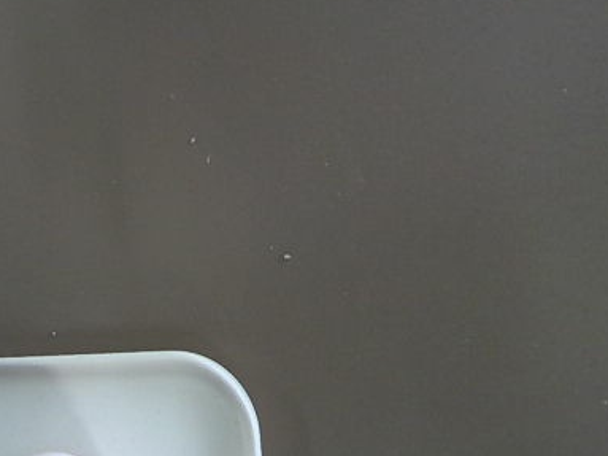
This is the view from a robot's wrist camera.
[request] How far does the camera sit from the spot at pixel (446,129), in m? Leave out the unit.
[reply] 0.276
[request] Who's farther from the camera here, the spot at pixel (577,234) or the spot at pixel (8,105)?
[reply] spot at pixel (8,105)
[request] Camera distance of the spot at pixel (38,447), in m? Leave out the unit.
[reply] 0.312
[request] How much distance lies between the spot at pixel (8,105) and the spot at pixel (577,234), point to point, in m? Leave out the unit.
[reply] 0.237
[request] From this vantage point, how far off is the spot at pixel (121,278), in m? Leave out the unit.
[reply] 0.304
